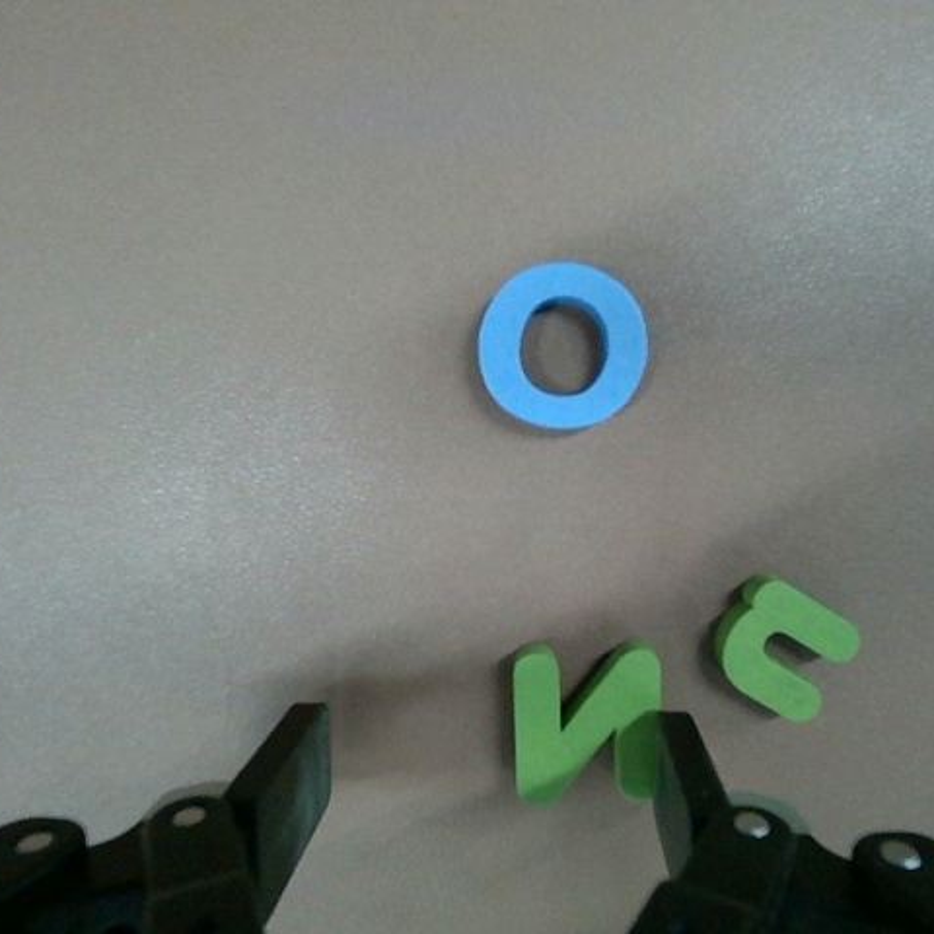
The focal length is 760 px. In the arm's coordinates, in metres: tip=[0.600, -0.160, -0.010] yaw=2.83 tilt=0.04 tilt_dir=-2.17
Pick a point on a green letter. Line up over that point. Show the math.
Green letter: at (555, 750)
Spot straight below the gripper: (490, 760)
Offset right in the picture: about 0.013 m
Offset up in the picture: about 0.007 m
Picture right, in the arm's axes = (cos(yaw), sin(yaw)) = (cos(2.83), sin(2.83)) = (-0.952, 0.307)
Picture up, in the arm's axes = (-sin(yaw), cos(yaw)) = (-0.307, -0.952)
Move = offset right * picture right + offset up * picture up = 0.013 * (-0.952, 0.307) + 0.007 * (-0.307, -0.952) = (-0.015, -0.003) m
New position = tip + move = (0.600, -0.160) + (-0.015, -0.003) = (0.585, -0.163) m
Length of the move = sqrt((-0.015)^2 + (-0.003)^2) = 0.015 m
Lined up before moving (within 0.02 m)? 0.015 < 0.02, so yes
